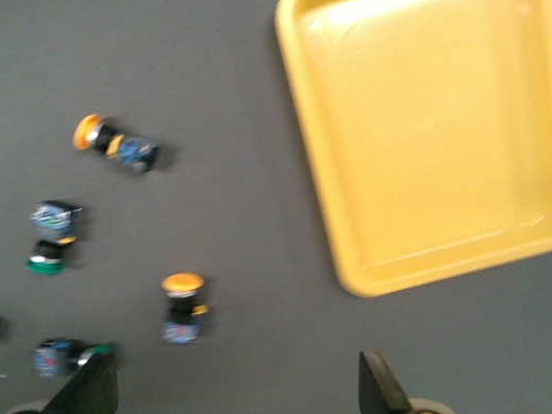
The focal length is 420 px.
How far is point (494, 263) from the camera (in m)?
0.451
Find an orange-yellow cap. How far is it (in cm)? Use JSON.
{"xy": [90, 121], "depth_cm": 42.9}
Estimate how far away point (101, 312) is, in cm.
50.3
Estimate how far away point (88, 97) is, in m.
0.449
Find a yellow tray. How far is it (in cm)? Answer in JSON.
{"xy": [429, 68], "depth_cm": 43.2}
